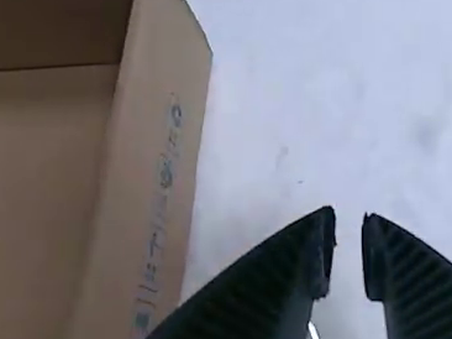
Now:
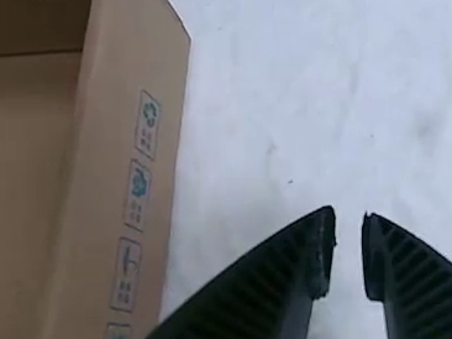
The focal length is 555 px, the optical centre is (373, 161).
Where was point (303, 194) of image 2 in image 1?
[311, 194]
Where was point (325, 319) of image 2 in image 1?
[330, 306]
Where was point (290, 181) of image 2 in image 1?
[300, 181]
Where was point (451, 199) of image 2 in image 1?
[446, 198]
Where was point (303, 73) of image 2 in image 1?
[312, 83]
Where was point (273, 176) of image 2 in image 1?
[284, 177]
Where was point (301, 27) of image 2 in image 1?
[311, 42]
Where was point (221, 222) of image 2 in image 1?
[237, 218]
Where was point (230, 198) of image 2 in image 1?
[245, 197]
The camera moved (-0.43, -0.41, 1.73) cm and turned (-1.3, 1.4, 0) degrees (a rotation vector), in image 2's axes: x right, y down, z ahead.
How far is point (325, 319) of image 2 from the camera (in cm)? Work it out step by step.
In image 1: (330, 306)
Lens distortion: small
With the camera's turn undone = (330, 306) rotated by (1.3, -1.4, 0) degrees = (317, 293)
Parallax in y = 293 − 319 = -26 px
Pixels from centre = 293 − 161 = 132 px
Depth = (focal length × move down − pixels from centre × move ahead) ÷ parallax = (555 × (-0.41) − 132 × 1.73) ÷ (-26) = (-227.55 − 228.36) ÷ (-26) = -455.91 ÷ (-26) = 17.5 cm
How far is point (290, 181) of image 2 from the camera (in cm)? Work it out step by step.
In image 1: (300, 181)
Lens distortion: small
With the camera's turn undone = (300, 181) rotated by (1.3, -1.4, 0) degrees = (286, 168)
Parallax in y = 168 − 181 = -13 px
Pixels from centre = 168 − 161 = 7 px
Depth = (focal length × move down − pixels from centre × move ahead) ÷ parallax = (555 × (-0.41) − 7 × 1.73) ÷ (-13) = (-227.55 − 12.11) ÷ (-13) = -239.66 ÷ (-13) = 18.4 cm
